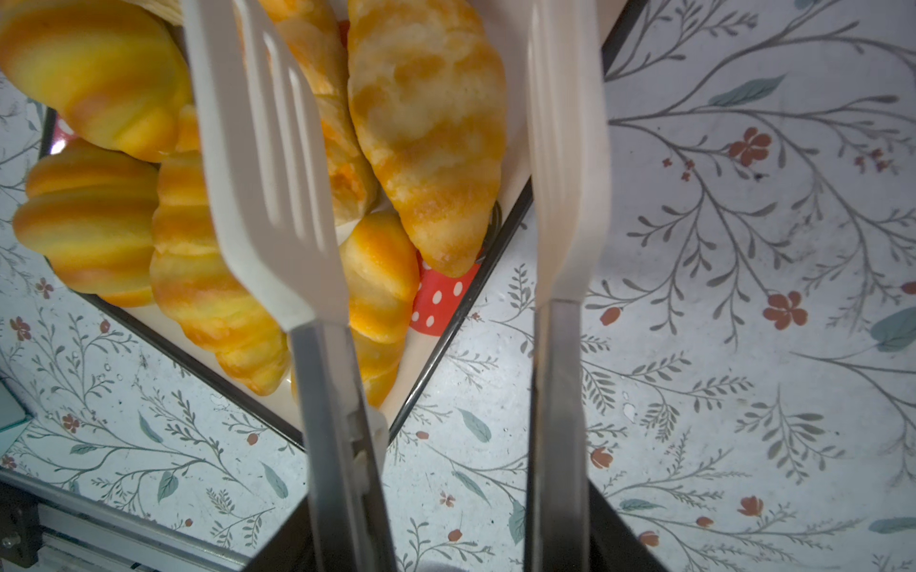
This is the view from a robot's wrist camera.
gripper pushed 19 centimetres where it points... still short of the tray near 450,318? Write 1 for yes and 0 for no.
0
